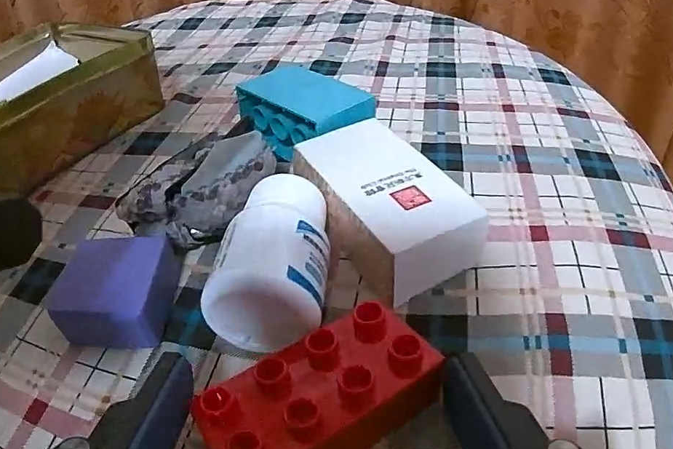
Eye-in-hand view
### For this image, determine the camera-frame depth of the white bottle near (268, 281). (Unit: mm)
around 118 mm

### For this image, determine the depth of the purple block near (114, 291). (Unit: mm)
around 138 mm

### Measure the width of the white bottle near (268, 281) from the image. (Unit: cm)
around 3.3 cm

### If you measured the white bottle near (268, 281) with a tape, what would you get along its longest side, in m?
around 0.061 m

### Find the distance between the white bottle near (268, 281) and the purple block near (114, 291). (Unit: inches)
around 2.3 in

